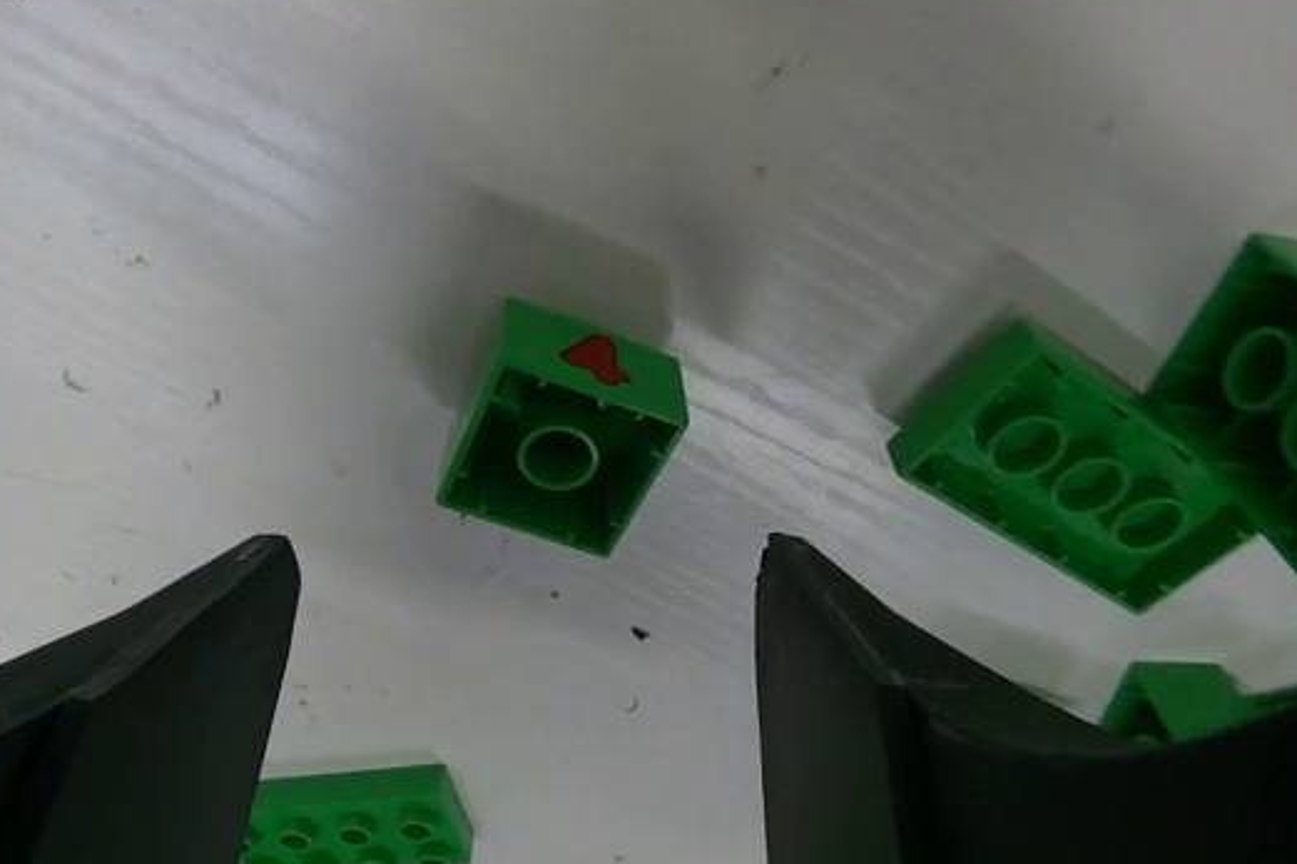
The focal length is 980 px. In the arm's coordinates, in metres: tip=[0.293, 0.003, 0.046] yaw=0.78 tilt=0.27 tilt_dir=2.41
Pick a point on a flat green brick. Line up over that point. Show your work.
Flat green brick: pixel (359, 822)
Spot straight below the gripper: (495, 500)
Gap right in the picture: about -0.036 m
Gap up in the picture: about -0.113 m
Picture right, in the arm's axes = (cos(yaw), sin(yaw)) = (cos(0.78), sin(0.78)) = (0.711, 0.703)
Picture up, in the arm's axes = (-sin(yaw), cos(yaw)) = (-0.703, 0.711)
Move = gap right * picture right + gap up * picture up = -0.036 * (0.711, 0.703) + (-0.113) * (-0.703, 0.711) = (0.054, -0.106) m
Goal = tip + move = (0.293, 0.003) + (0.054, -0.106) = (0.347, -0.103) m
Length of the move = sqrt(0.054^2 + (-0.106)^2) = 0.119 m
Lined up already (within 0.02 m)? 0.119 >= 0.02, so no
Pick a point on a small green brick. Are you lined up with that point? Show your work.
Small green brick: pixel (563, 427)
Spot straight below the gripper: (495, 500)
Gap right in the picture: about 0.011 m
Gap up in the picture: about 0.016 m
Picture right, in the arm's axes = (cos(yaw), sin(yaw)) = (cos(0.78), sin(0.78)) = (0.711, 0.703)
Picture up, in the arm's axes = (-sin(yaw), cos(yaw)) = (-0.703, 0.711)
Move = gap right * picture right + gap up * picture up = 0.011 * (0.711, 0.703) + 0.016 * (-0.703, 0.711) = (-0.003, 0.019) m
Goal = tip + move = (0.293, 0.003) + (-0.003, 0.019) = (0.290, 0.022) m
Length of the move = sqrt((-0.003)^2 + 0.019^2) = 0.019 m
Lined up (within 0.02 m)? 0.019 < 0.02, so yes
